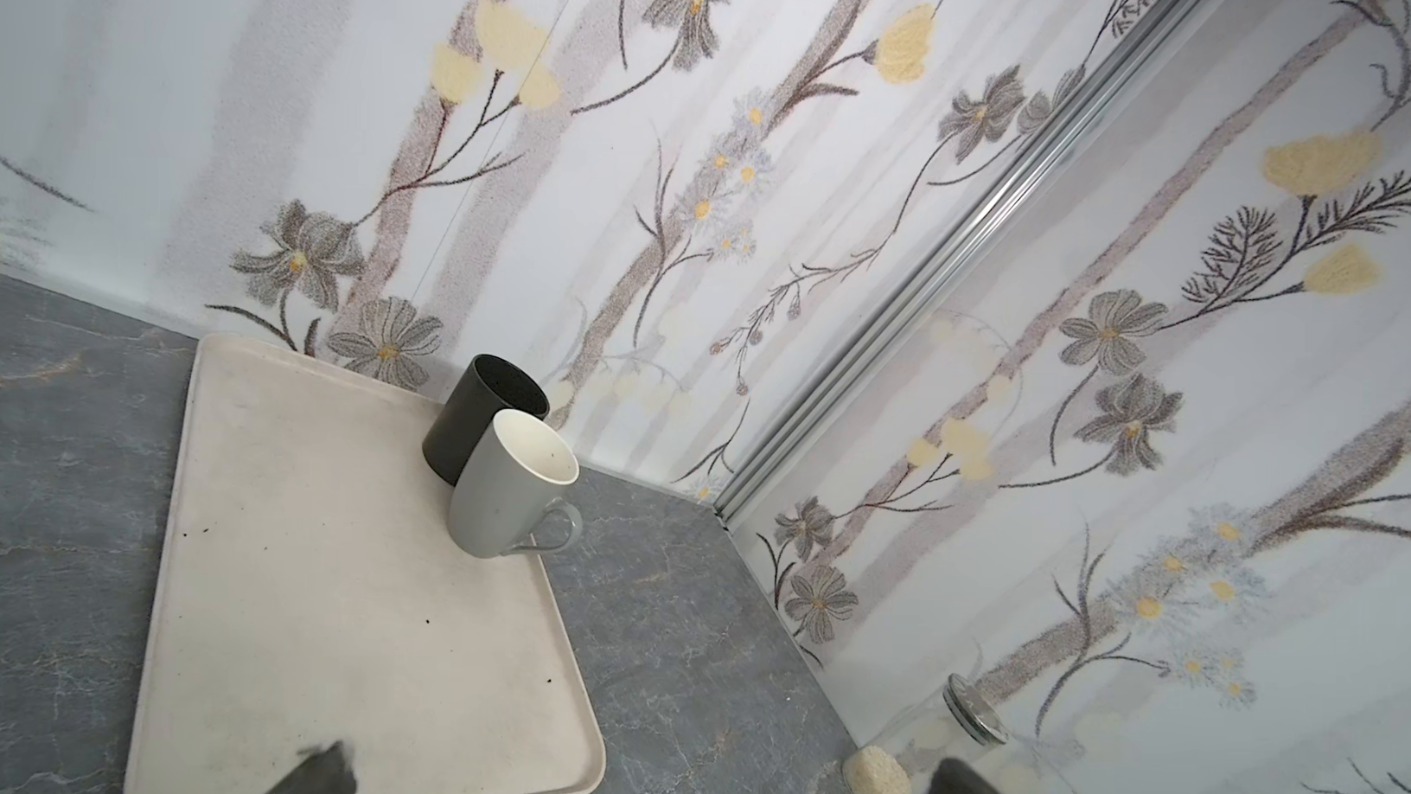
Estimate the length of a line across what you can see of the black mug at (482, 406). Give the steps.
Physical size ≈ 11.9 cm
Edges: (422, 451), (527, 374)
Apparent size = √((527 - 422)² + (451 - 374)²) = 130 px
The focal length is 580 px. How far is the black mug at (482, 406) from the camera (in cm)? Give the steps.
Depth = focal length · physical size / apparent size = 580 · 11.9 / 130 = 53.1 cm
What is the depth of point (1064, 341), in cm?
71.5
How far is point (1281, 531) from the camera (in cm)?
55.3
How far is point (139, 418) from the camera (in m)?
0.380
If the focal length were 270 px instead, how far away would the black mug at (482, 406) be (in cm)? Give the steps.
Depth = focal length · physical size / apparent size = 270 · 11.9 / 130 = 24.7 cm
